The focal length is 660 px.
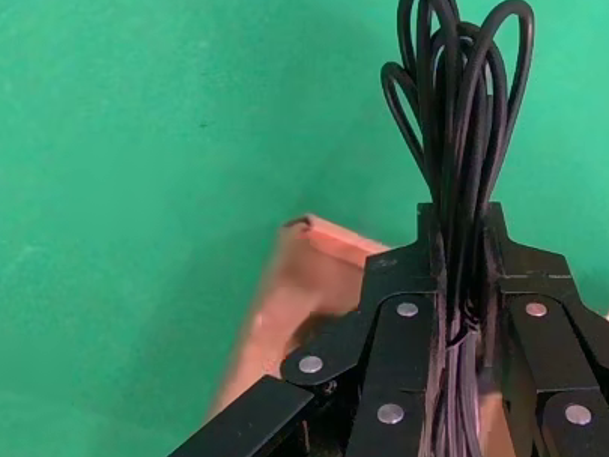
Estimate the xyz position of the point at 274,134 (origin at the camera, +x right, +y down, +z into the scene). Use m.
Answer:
(-0.016, -0.055, 0.392)

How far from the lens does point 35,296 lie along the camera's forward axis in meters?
0.345

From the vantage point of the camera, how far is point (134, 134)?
0.370 meters

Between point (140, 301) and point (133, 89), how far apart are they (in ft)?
0.375

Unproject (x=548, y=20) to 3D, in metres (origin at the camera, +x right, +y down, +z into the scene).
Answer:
(0.179, -0.154, 0.457)

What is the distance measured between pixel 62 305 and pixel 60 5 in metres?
0.158

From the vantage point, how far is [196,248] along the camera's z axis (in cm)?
36.9

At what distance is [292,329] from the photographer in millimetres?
369

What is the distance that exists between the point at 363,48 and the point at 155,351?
217 mm

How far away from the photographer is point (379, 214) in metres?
0.402

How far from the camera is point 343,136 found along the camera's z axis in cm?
40.3

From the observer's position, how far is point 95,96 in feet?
1.210

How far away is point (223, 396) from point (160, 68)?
0.596 ft

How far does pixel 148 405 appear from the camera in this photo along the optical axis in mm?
351

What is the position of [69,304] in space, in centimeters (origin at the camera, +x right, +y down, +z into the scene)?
(-11.3, 3.7, 34.8)

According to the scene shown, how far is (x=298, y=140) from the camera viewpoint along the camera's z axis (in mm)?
396

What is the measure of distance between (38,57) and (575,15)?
359mm
